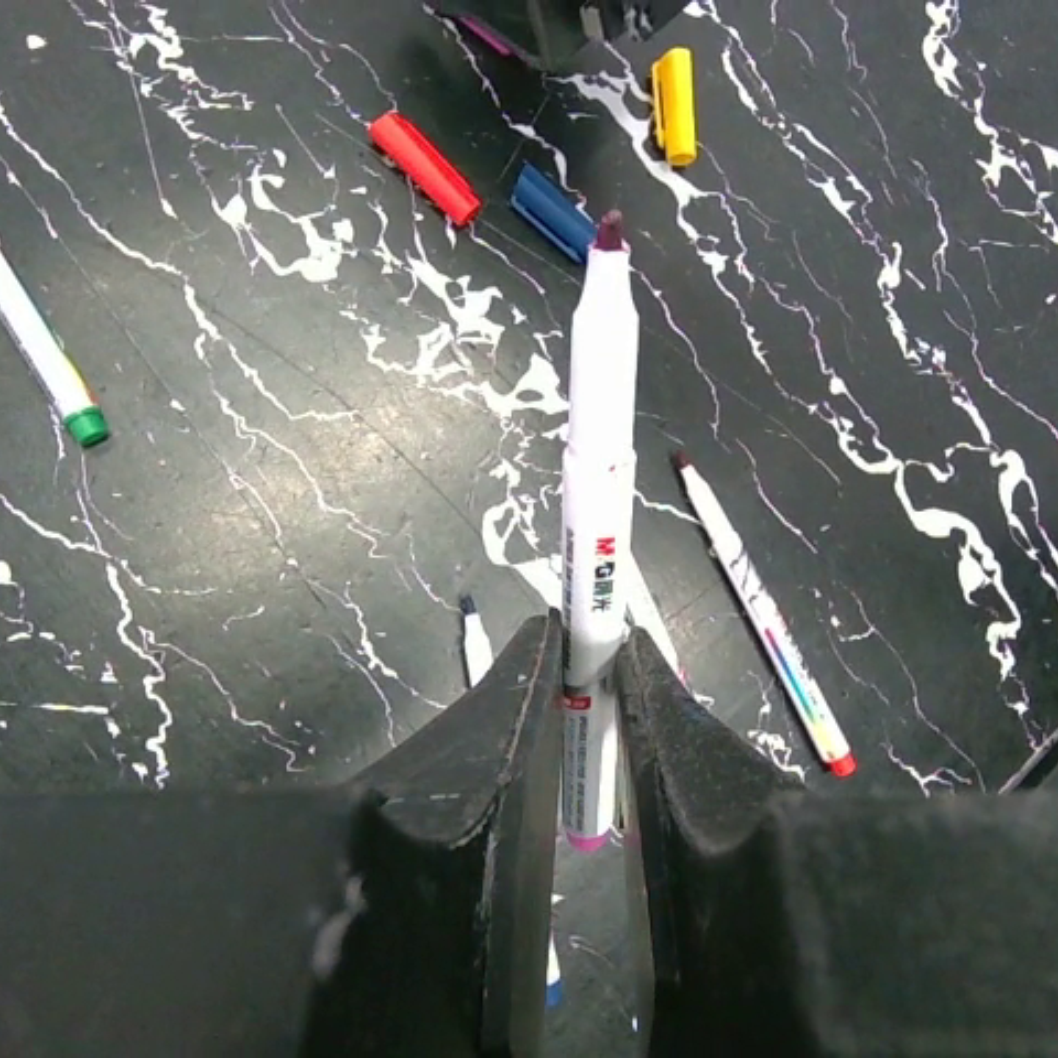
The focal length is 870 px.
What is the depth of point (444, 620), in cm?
28.5
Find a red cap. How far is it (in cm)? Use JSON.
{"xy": [397, 137], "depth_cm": 28.4}
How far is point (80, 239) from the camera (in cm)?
26.0
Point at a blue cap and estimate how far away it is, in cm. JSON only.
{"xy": [538, 199], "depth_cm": 29.9}
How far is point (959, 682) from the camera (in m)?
0.349
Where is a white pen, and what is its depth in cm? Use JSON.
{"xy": [770, 627], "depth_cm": 31.4}
